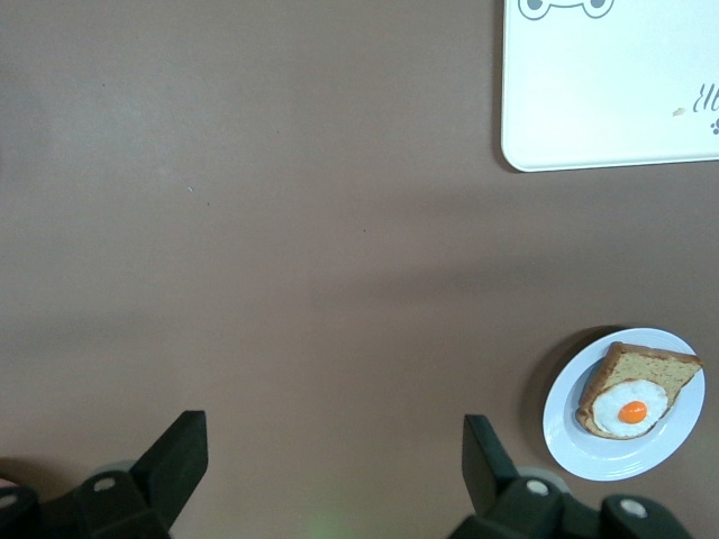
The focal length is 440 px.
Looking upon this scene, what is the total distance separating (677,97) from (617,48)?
9.4 cm

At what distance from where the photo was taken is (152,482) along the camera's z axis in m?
0.114

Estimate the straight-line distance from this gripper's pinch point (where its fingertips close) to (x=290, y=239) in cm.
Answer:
34.1

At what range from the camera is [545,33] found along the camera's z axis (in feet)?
1.496

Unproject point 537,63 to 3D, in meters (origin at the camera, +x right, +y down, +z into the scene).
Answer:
(0.187, -0.226, 0.463)

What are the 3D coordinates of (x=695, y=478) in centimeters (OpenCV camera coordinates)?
(49.1, 30.2, 63.8)

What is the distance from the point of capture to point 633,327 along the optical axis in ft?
1.841

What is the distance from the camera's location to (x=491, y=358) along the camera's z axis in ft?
1.802

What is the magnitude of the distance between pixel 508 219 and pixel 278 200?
0.864 ft

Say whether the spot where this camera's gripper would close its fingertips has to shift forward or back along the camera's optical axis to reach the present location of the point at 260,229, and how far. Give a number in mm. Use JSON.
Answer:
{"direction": "forward", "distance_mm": 312}

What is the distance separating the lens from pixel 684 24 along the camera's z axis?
47.0 cm

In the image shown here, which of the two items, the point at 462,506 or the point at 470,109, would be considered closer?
the point at 470,109

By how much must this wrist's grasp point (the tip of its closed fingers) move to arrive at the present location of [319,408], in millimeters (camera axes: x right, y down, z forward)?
(-44, 104, 375)

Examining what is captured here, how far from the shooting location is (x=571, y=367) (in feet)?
1.729

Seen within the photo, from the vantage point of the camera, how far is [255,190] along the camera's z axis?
0.465 m

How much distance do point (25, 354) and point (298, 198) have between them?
0.351 meters

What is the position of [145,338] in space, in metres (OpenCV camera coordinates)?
(-0.247, 0.073, 0.492)

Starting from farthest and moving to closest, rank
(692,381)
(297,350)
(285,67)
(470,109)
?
(692,381), (297,350), (470,109), (285,67)

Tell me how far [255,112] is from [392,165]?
0.503ft

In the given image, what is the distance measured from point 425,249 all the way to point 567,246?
0.176 meters

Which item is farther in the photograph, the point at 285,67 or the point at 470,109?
the point at 470,109

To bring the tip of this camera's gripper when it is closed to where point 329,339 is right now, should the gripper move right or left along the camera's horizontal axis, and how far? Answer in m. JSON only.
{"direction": "left", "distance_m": 0.029}

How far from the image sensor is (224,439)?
53.6 cm

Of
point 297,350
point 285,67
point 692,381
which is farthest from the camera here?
point 692,381

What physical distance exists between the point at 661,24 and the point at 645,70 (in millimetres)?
46

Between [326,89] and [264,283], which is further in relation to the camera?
[264,283]

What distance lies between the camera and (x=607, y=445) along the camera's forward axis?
1.902 feet
